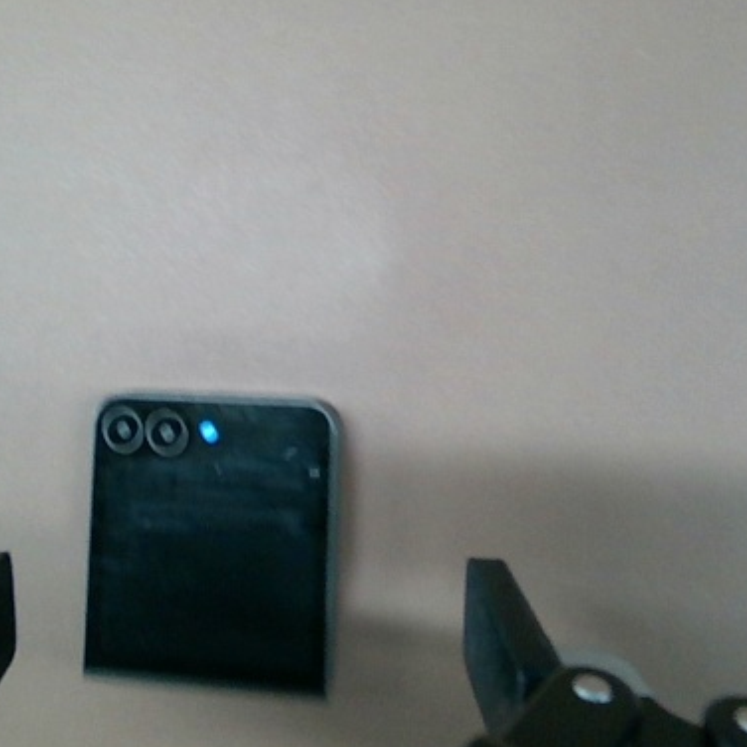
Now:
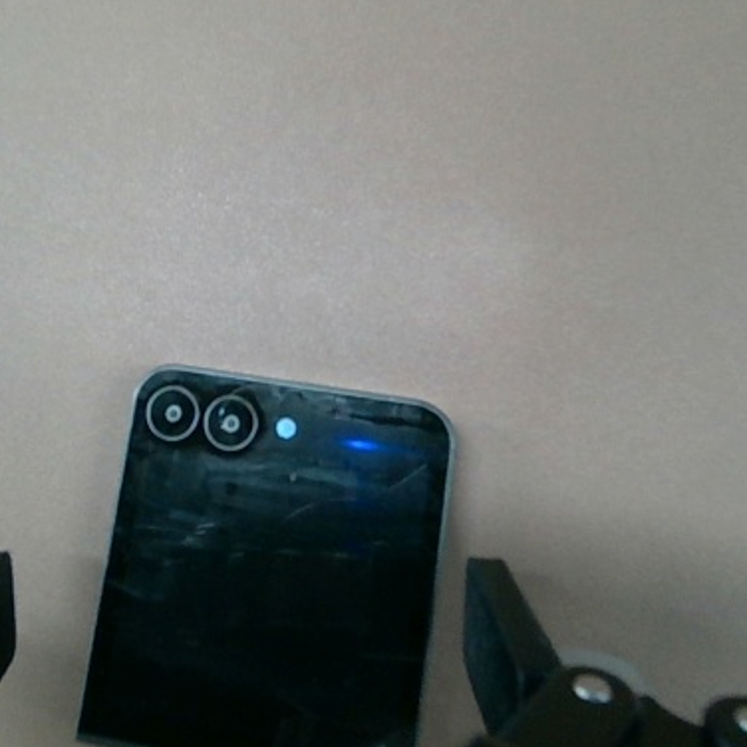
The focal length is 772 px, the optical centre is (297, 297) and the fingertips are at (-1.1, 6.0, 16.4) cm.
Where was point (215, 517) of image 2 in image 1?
[165, 506]
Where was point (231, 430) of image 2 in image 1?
[169, 440]
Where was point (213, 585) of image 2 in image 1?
[170, 555]
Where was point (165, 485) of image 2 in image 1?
[125, 485]
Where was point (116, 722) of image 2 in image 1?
[107, 656]
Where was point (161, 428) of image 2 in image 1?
[117, 443]
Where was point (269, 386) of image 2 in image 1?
[194, 403]
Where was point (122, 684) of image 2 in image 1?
[112, 633]
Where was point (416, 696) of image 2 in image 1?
[323, 617]
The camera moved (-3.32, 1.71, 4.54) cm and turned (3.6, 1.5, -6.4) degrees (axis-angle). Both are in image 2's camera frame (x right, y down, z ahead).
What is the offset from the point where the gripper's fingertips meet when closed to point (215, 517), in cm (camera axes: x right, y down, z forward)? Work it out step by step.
In image 1: (165, 506)
Lens distortion: small
With the camera's turn undone = (165, 506) rotated by (-3.6, -1.5, 6.4) degrees = (116, 542)
Disparity in x = 116 - 215 = -99 px
Pixels from centre = 116 - 297 = -181 px
Depth = (focal length * move right - pixels from centre * move ahead) / disparity = (772 * (-3.32) - (-181) * 4.54) / (-99) = (-2563.04 - (-821.74)) / (-99) = -1741.3 / (-99) = 17.6 cm
Right of the camera = (x - centre x) * depth / focal length = (215 - 297) * 17.6 / 772 = -1.9 cm
Down from the camera = (y - centre y) * depth / focal length = (517 - 297) * 17.6 / 772 = 5.0 cm
Offset = (right, down, depth) - fingertips = (-1.9, 5.0, 17.6) - (-1.1, 6.0, 16.4) = (-0.8, -1.0, 1.2) cm
Is that point where the fingertips would close? maybe
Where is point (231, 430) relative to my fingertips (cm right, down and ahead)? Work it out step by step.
In image 1: (169, 440)
Lens distortion: small
With the camera's turn undone = (169, 440) rotated by (-3.6, -1.5, 6.4) degrees = (128, 475)
Disparity in x = 128 - 231 = -103 px
Pixels from centre = 128 - 297 = -169 px
Depth = (focal length * move right - pixels from centre * move ahead) / disparity = (772 * (-3.32) - (-169) * 4.54) / (-103) = (-2563.04 - (-767.26)) / (-103) = -1795.78 / (-103) = 17.4 cm
Right of the camera = (x - centre x) * depth / focal length = (231 - 297) * 17.4 / 772 = -1.5 cm
Down from the camera = (y - centre y) * depth / focal length = (430 - 297) * 17.4 / 772 = 3.0 cm
Offset = (right, down, depth) - fingertips = (-1.5, 3.0, 17.4) - (-1.1, 6.0, 16.4) = (-0.4, -3.0, 1.0) cm
Is that point where the fingertips would close? no
